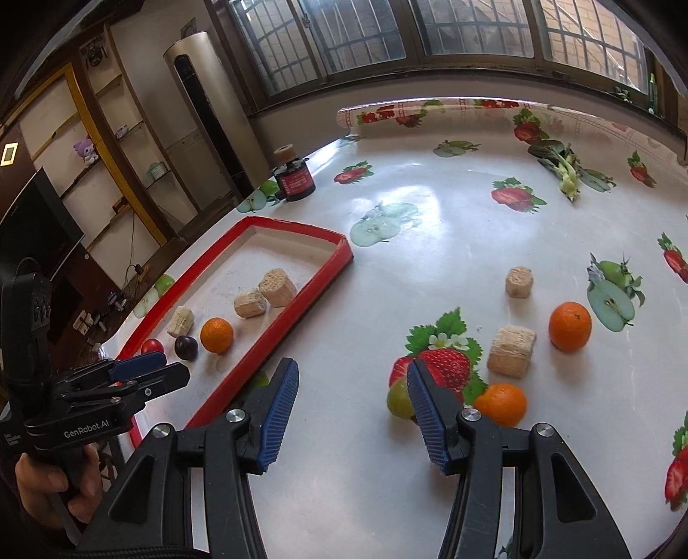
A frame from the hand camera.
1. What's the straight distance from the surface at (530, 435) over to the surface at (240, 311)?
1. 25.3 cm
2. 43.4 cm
1
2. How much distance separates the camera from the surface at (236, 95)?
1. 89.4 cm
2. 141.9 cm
2
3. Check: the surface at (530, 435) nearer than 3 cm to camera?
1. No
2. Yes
1
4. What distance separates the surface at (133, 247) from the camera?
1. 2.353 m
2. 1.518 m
2
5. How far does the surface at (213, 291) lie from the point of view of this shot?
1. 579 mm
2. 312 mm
2
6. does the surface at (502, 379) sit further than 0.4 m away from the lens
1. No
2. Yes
1
